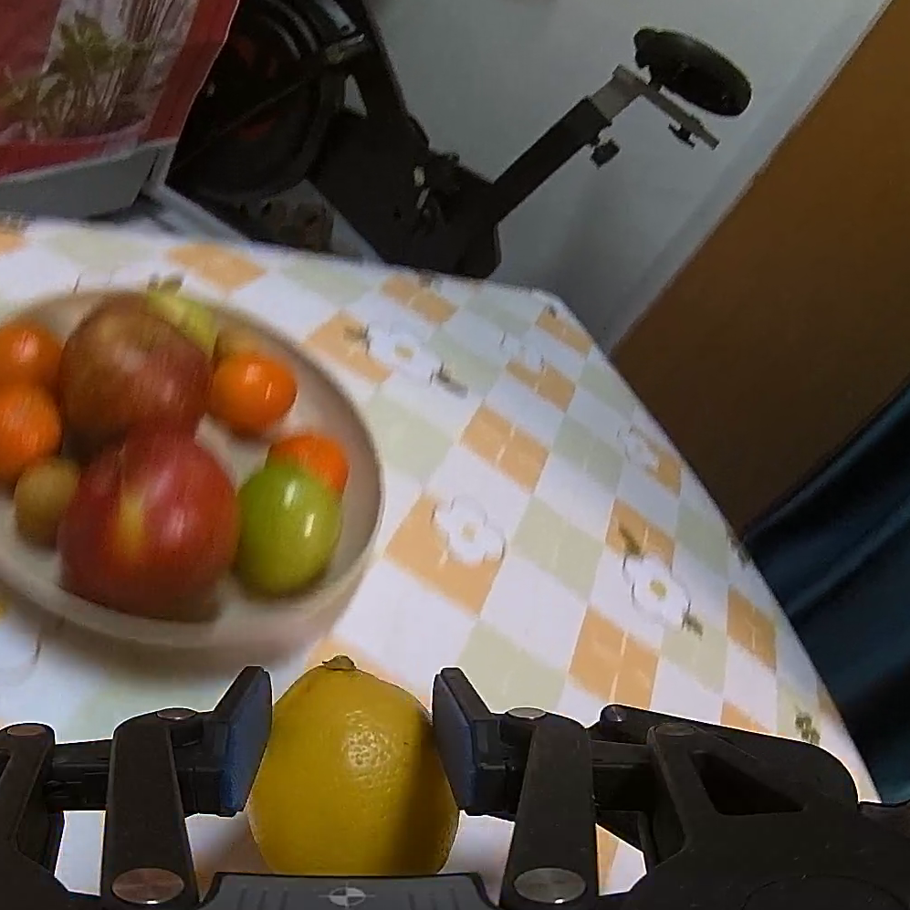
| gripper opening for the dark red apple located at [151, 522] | 6 centimeters |
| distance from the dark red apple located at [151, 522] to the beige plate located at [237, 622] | 6 centimeters |
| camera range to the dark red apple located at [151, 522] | 21 centimeters |
